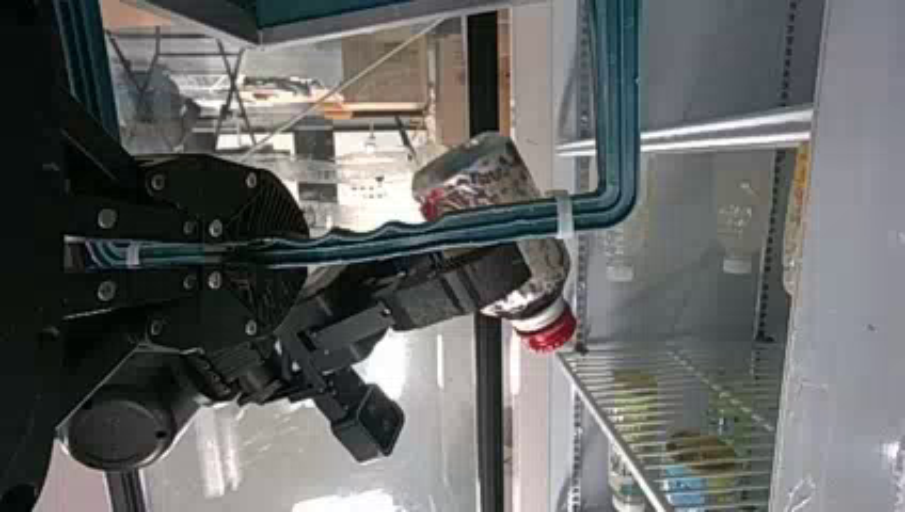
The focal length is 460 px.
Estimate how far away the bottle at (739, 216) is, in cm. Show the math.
Physical size: about 12.3 cm
Edge pixels: (738, 172), (742, 273)
Size in the image = sqrt((742 - 738)^2 + (273 - 172)^2) = 101 px
Depth = focal length * physical size / size in the image = 460 * 12.3 / 101 = 56.0 cm
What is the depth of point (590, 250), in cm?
65.2
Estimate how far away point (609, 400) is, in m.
0.557
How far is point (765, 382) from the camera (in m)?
0.559
